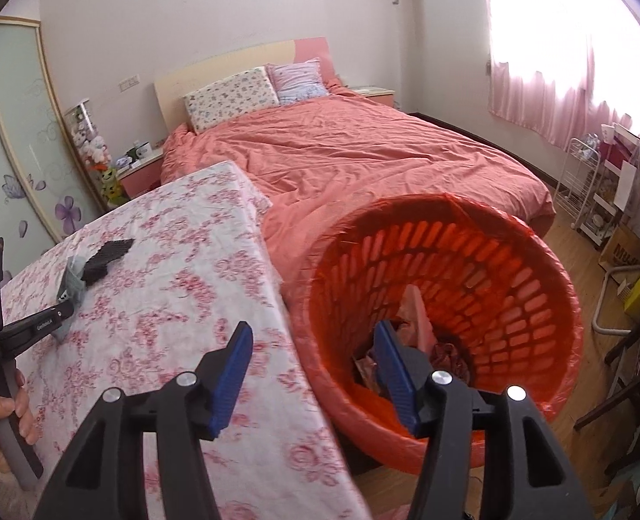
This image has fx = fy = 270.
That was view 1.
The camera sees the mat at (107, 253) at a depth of twenty-eight centimetres.
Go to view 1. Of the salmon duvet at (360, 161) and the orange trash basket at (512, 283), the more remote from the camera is the salmon duvet.
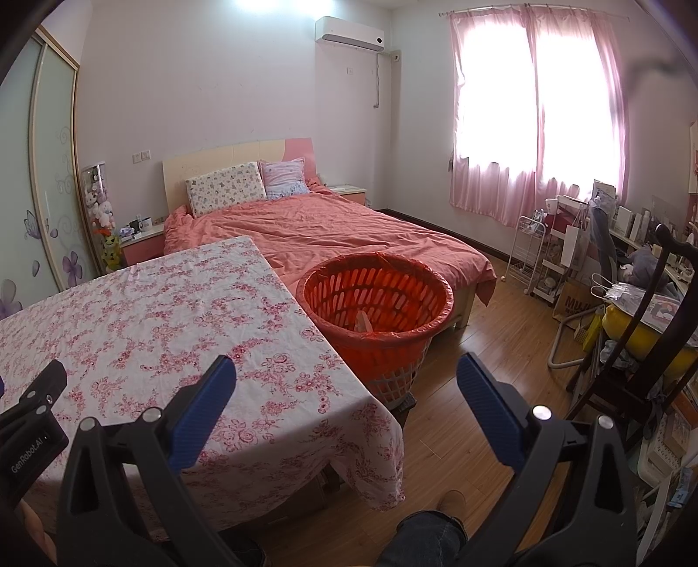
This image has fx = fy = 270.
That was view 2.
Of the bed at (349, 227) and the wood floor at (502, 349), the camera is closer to the wood floor.
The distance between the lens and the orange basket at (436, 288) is fifty centimetres.
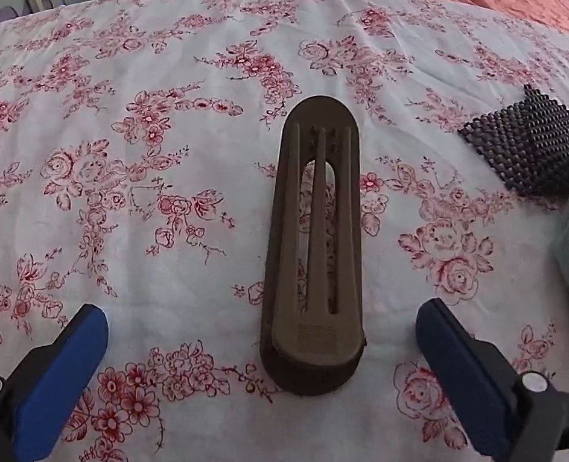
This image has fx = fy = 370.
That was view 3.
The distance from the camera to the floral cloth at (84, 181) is fourteen centimetres.
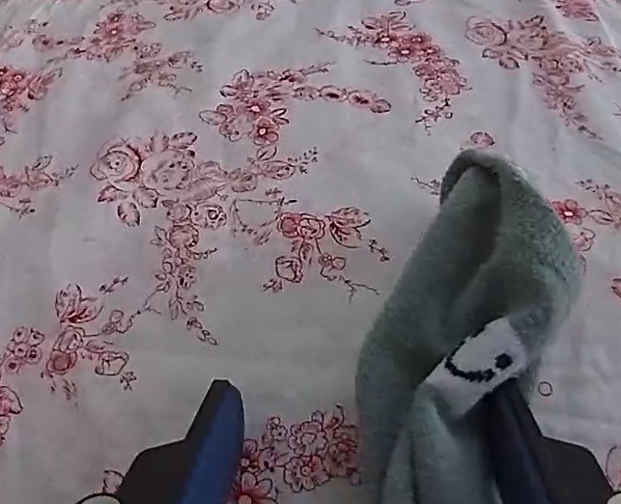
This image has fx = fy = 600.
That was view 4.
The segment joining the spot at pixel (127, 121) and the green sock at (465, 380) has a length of fourteen centimetres.
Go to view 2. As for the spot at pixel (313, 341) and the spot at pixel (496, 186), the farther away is the spot at pixel (496, 186).
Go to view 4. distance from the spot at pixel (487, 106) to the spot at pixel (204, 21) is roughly twelve centimetres
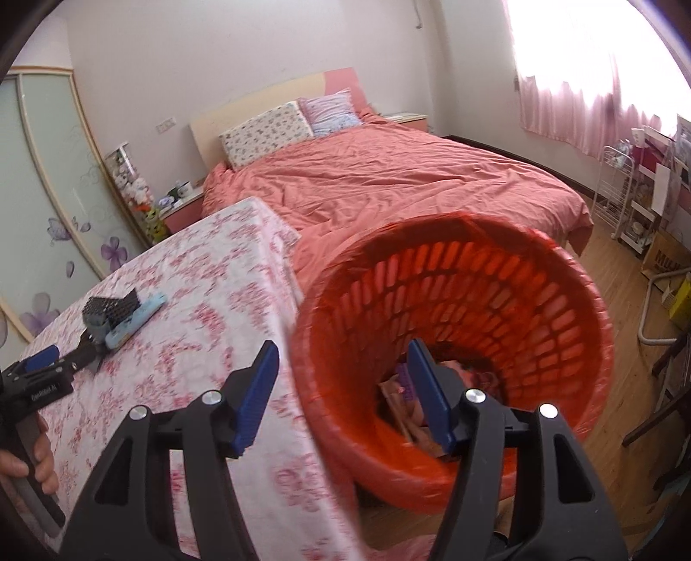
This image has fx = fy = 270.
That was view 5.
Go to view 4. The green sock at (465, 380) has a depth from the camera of eleven centimetres.
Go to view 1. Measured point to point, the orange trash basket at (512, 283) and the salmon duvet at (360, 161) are seventy-nine centimetres apart.
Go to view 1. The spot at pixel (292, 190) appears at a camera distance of eighty-four centimetres.
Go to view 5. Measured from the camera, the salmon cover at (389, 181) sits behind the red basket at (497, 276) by seventy centimetres.
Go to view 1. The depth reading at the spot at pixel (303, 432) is thirteen centimetres.
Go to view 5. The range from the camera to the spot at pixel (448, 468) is twelve centimetres.
